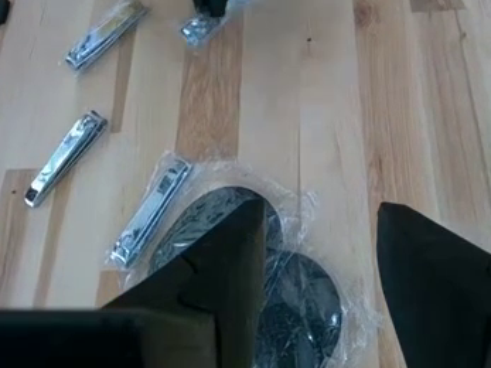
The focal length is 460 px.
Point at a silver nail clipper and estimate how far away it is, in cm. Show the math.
Position in the image: (89, 126)
Edges: (25, 200), (99, 115)
Span in pixels = √((99 − 25)² + (200 − 115)²) = 113 px
Physical span ≈ 7.9 cm
Depth = focal length × physical span ÷ span in pixels = 460 × 7.9 ÷ 113 = 32.2 cm
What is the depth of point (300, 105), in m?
0.334
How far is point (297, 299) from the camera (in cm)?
26.8
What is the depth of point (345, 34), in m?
0.354
